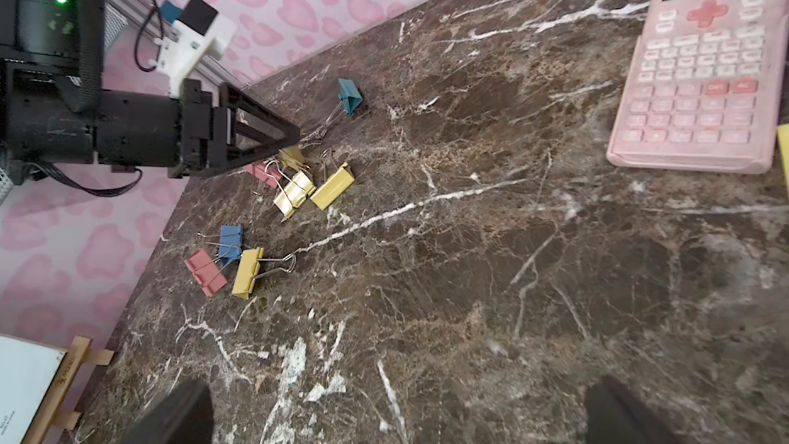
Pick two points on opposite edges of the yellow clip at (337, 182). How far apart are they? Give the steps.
Real span ≈ 5.4 cm
Edge pixels: (316, 204), (350, 170)
Span in the image = √((350 − 316)² + (204 − 170)²) = 48 px
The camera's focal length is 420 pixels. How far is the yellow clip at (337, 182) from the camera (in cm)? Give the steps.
Distance = focal length × real span ÷ span in the image = 420 × 5.4 ÷ 48 = 47.2 cm
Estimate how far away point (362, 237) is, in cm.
41.2
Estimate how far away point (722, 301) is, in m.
0.216
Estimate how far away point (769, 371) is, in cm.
19.3
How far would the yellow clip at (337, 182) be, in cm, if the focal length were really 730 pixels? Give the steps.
Distance = focal length × real span ÷ span in the image = 730 × 5.4 ÷ 48 = 82.1 cm
